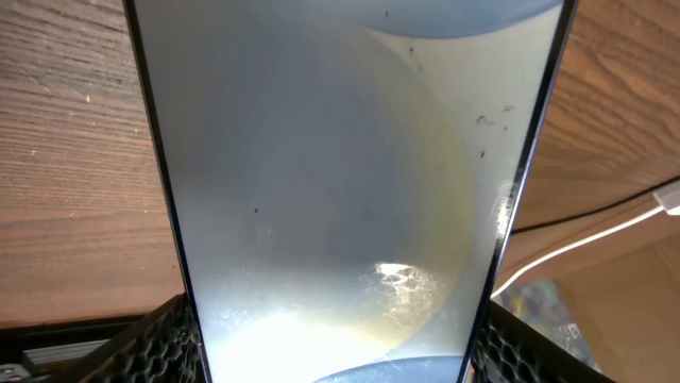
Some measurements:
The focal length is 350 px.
Tell me the distance between the camera and point [447, 335]. (Unit: millimeters) roughly 90 mm
Tell me the distance from the viewpoint to point [307, 222]. (Unit: millimeters) roughly 76 mm
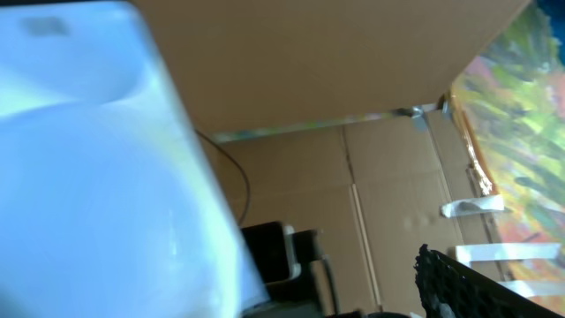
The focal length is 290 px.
Tell me the distance between the camera and point [363, 211]. (Unit: millimeters) roughly 966 mm
Tell me the distance from the viewpoint to point [174, 69]. (Unit: millimeters) roughly 587 mm
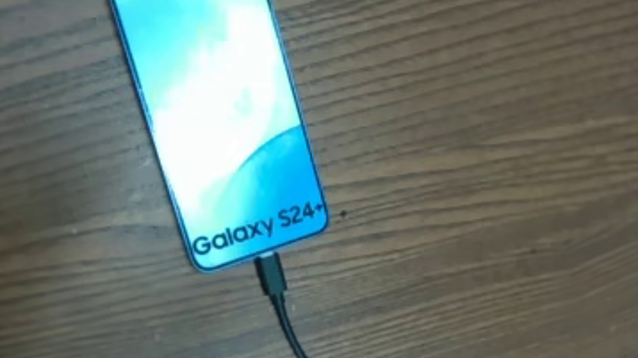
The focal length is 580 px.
Tell me the distance between the camera and point [540, 81]. (Unit: millimeters) roughly 368 mm
Tell me the distance from the viewpoint to point [457, 207]. (Unit: millimeters) roughly 345 mm
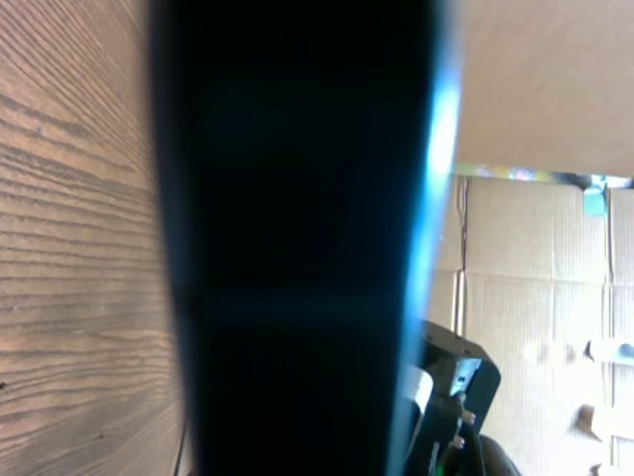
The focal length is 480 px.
Tell me the distance between the camera and point [492, 35]. (Unit: millimeters) roughly 594 mm
Tell me the distance from the viewpoint to point [451, 242]. (Unit: millimeters) roughly 1069 mm
